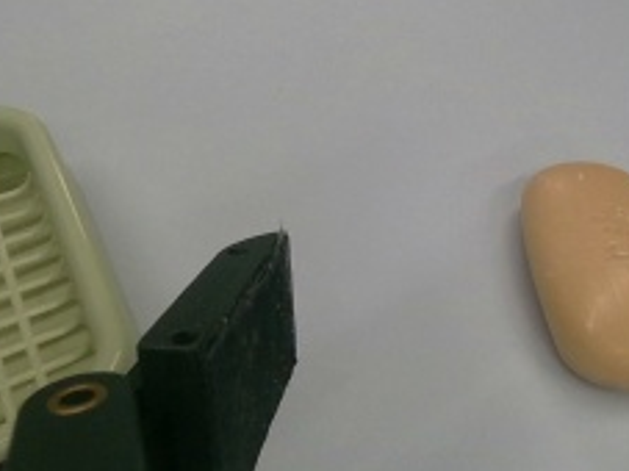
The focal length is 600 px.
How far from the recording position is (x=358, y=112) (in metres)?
0.266

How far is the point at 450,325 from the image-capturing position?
0.202m

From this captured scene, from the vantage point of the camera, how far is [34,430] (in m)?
0.067

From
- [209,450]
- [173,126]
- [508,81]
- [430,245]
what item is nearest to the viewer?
[209,450]

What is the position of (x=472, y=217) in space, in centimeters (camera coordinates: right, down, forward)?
(6.2, -0.7, 23.1)

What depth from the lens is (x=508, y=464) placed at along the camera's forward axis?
17.4cm

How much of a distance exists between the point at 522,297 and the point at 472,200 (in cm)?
4.7

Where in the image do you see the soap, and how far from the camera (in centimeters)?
[599, 270], 18.7 centimeters

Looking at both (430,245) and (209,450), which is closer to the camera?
(209,450)

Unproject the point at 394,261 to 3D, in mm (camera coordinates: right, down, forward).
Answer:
(30, 10, 218)

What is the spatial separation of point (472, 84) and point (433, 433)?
0.557 ft

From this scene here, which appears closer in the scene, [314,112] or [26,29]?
[314,112]

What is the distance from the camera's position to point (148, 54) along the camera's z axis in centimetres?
28.8

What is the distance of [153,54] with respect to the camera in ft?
0.944

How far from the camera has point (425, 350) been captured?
0.197 meters

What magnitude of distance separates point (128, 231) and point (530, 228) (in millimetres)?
144

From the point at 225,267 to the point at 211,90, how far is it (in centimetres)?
19.8

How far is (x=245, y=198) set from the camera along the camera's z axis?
9.32 inches
